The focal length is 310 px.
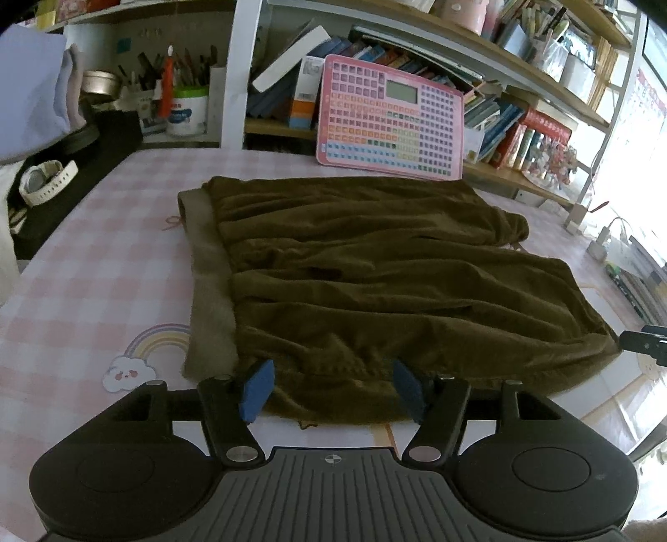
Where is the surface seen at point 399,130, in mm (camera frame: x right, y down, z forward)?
(122, -290, 519)

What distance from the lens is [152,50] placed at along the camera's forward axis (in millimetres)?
499

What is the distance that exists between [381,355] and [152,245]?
23.4 cm

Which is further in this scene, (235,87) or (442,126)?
(442,126)

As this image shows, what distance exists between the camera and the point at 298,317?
0.207 m

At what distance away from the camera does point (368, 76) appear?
47.2 centimetres

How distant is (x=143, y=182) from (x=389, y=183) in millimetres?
372

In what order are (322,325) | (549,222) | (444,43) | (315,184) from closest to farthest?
(322,325) < (315,184) < (444,43) < (549,222)

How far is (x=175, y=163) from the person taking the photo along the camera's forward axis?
418 mm

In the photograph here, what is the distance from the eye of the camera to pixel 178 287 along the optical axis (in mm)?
236

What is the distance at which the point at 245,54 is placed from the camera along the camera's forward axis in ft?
1.270

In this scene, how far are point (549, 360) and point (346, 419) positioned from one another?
0.665ft

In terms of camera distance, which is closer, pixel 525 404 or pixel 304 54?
pixel 525 404

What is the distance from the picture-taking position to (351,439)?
0.174 meters

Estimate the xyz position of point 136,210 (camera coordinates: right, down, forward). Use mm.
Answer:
(-230, -89, 305)

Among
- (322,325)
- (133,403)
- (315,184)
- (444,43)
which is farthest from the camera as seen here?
(444,43)

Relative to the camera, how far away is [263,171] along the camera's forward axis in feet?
1.443

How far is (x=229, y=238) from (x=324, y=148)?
0.310m

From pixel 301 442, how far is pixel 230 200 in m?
0.230

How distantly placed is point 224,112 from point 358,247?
1.227ft

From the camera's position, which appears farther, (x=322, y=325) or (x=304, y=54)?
(x=304, y=54)

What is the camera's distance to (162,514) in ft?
0.124

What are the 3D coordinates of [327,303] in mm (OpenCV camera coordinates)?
(-4, 12, 230)
